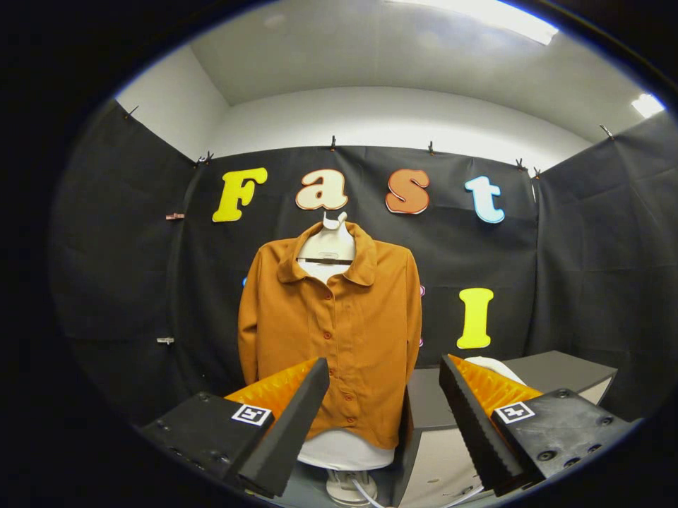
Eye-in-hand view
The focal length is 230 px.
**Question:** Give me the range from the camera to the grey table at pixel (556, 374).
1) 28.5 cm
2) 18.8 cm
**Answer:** 1) 28.5 cm

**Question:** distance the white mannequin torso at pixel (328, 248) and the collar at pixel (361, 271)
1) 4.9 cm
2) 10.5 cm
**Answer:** 2) 10.5 cm

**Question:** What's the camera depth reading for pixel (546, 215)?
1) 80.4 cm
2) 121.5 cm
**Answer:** 1) 80.4 cm

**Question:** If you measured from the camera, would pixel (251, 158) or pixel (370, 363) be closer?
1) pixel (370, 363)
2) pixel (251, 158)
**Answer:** 1) pixel (370, 363)

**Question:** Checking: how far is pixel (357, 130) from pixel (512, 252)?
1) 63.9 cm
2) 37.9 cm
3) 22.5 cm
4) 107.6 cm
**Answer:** 4) 107.6 cm

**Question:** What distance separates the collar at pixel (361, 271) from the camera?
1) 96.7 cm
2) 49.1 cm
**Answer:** 2) 49.1 cm

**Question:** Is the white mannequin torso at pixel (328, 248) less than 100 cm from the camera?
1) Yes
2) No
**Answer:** 1) Yes

